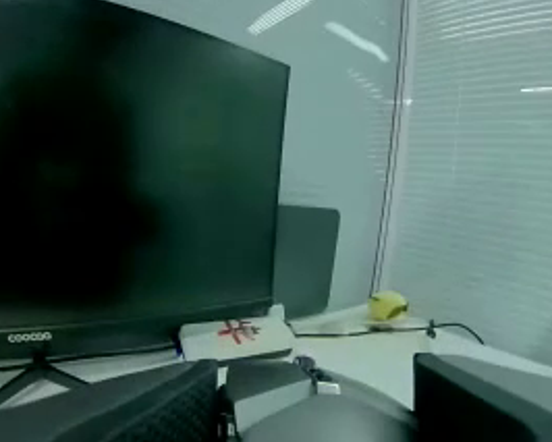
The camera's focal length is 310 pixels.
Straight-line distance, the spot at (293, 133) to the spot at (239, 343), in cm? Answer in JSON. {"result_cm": 41.5}
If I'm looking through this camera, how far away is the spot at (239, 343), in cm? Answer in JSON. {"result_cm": 43.4}
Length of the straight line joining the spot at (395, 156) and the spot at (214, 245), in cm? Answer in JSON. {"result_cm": 62.7}
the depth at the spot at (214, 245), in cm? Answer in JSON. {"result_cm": 40.1}
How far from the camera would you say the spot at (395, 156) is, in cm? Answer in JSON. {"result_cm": 82.4}
